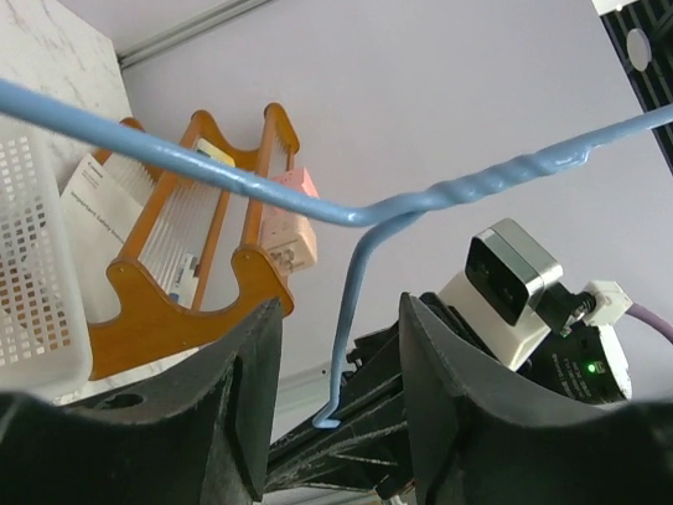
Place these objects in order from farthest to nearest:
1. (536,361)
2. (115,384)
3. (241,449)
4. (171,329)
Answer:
(115,384), (171,329), (536,361), (241,449)

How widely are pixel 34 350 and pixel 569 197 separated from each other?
2.814 feet

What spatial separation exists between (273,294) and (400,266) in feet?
1.378

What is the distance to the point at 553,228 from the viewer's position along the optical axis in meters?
0.883

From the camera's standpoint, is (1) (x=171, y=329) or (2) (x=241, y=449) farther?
(1) (x=171, y=329)

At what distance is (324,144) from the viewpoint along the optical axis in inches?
38.88

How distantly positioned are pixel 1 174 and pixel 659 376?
1.032 m

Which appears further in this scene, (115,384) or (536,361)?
(115,384)

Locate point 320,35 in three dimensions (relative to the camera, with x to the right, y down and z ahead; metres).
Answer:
(-0.033, -0.452, 1.006)

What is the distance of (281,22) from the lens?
1024mm

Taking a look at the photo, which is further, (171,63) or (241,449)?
(171,63)

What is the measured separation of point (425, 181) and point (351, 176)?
0.147m

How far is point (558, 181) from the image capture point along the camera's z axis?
886mm

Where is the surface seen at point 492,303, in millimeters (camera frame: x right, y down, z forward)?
(83, 27, 257)

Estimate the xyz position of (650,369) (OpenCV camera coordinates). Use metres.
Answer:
(0.548, 0.204, 0.833)

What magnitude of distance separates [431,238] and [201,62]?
629 millimetres

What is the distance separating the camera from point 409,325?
0.124 meters

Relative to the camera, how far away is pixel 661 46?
251.8 cm

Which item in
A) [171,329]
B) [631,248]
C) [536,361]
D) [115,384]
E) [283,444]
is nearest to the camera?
[283,444]

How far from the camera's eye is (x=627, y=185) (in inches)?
33.87

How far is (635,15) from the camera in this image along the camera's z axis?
8.490 feet

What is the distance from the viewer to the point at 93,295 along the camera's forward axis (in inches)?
25.44

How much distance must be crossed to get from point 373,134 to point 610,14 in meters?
2.631
